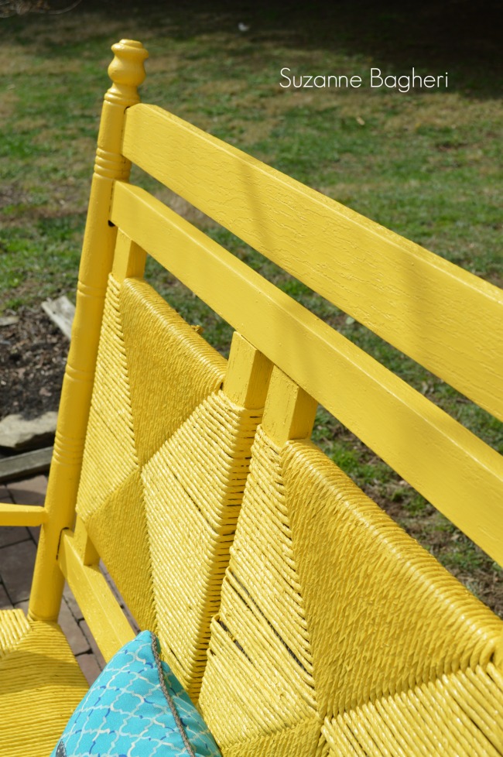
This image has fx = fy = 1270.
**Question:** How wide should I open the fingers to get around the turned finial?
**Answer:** 4 cm

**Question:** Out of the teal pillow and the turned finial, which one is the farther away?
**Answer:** The turned finial

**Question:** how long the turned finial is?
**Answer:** 7 cm

